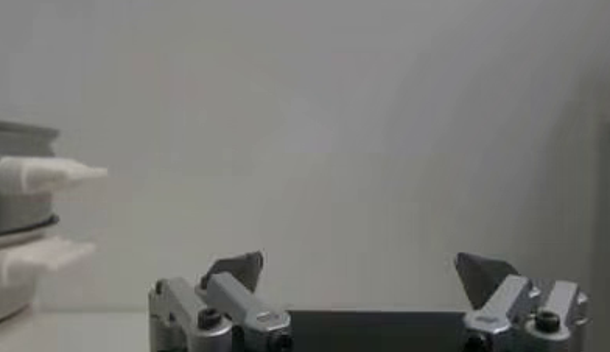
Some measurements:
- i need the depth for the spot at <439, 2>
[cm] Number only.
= 73.9
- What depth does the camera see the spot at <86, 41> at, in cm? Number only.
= 67.8
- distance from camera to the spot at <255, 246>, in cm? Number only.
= 71.9
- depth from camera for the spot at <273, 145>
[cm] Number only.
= 71.6
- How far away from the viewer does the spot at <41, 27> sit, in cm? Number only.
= 67.2
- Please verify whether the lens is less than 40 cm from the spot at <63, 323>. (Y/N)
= N
